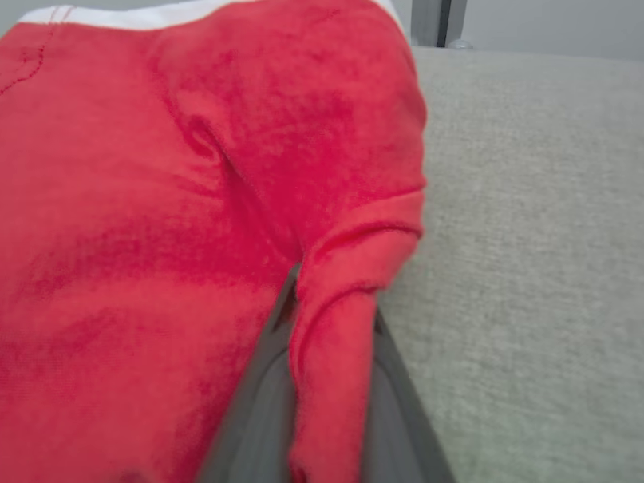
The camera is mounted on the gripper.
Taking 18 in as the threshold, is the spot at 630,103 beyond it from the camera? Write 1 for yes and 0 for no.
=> 0
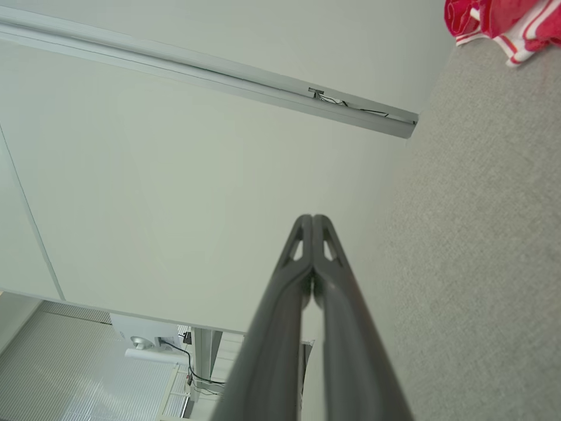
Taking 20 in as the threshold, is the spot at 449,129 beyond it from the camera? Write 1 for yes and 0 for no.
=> 0
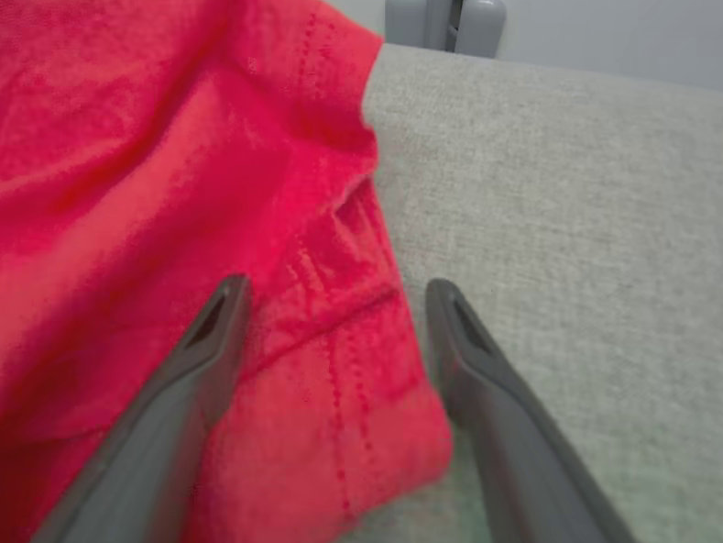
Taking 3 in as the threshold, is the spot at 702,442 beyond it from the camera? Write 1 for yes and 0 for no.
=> 1
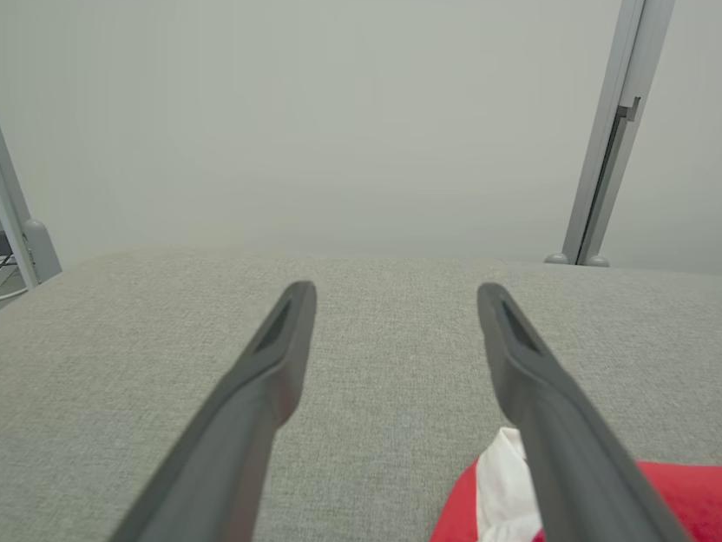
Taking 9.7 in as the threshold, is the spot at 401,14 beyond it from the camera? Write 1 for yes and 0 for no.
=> 1
